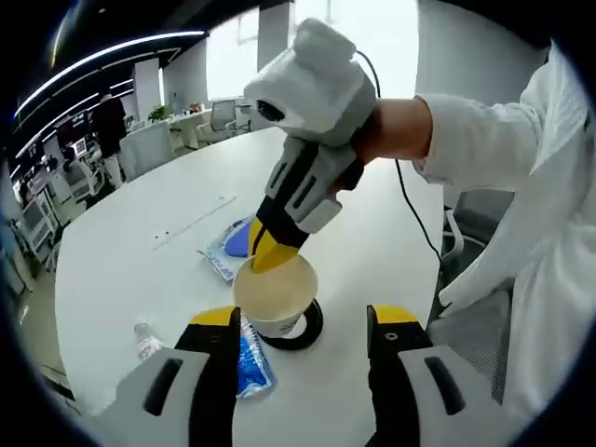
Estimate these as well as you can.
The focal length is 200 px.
Prompt: Report the point-to-point distance between the surface at (410, 347) and the surface at (337, 176).
a) 6.7 centimetres
b) 11.2 centimetres
c) 4.0 centimetres
Response: b) 11.2 centimetres

Prompt: Report the point-to-point distance between the surface at (413, 115) and the surface at (206, 203).
a) 17.1 centimetres
b) 37.5 centimetres
c) 55.6 centimetres
d) 25.3 centimetres
Response: c) 55.6 centimetres

Prompt: Report the point-to-point distance between the surface at (226, 251) and the surface at (205, 128).
a) 753.5 centimetres
b) 300.8 centimetres
c) 476.1 centimetres
d) 190.0 centimetres
Response: b) 300.8 centimetres

Prompt: Find the depth of the surface at (205, 128).
a) 135.7 centimetres
b) 255.6 centimetres
c) 481.5 centimetres
d) 906.9 centimetres
Response: b) 255.6 centimetres

